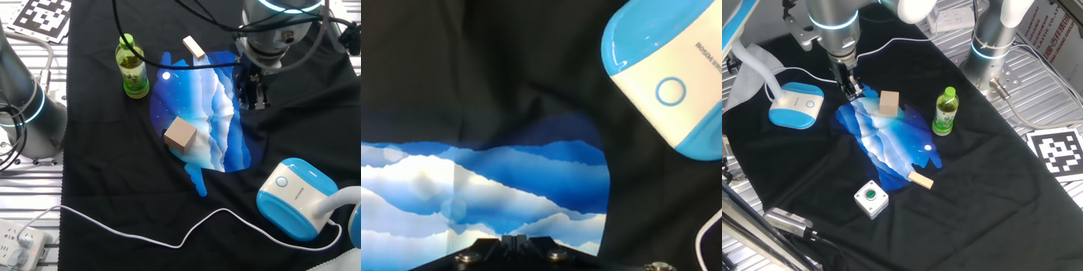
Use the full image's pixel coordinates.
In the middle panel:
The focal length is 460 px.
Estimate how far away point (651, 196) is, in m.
0.452
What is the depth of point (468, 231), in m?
0.449
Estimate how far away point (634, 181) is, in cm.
45.2
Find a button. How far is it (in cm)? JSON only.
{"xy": [670, 92], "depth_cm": 42.2}
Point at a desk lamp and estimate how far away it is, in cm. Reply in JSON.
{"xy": [704, 52], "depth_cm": 41.8}
